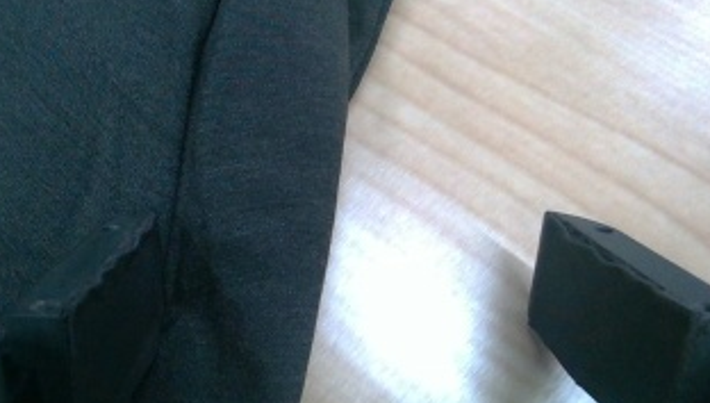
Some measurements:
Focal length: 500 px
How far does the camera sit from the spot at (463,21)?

That's 14.1 cm.

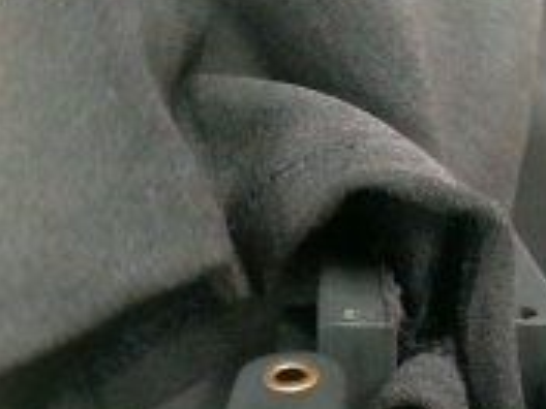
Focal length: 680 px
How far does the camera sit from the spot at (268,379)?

That's 7.1 cm.

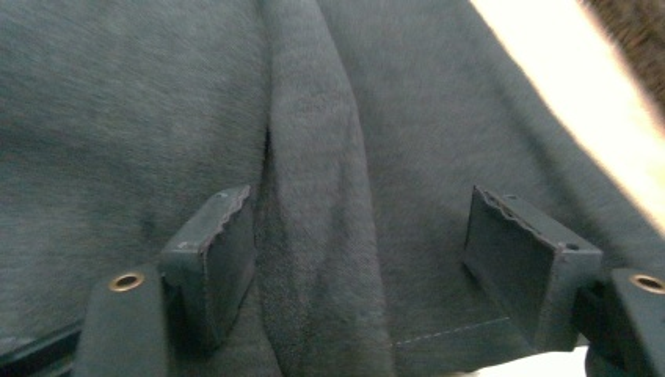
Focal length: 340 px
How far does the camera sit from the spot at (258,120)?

That's 11.7 cm.

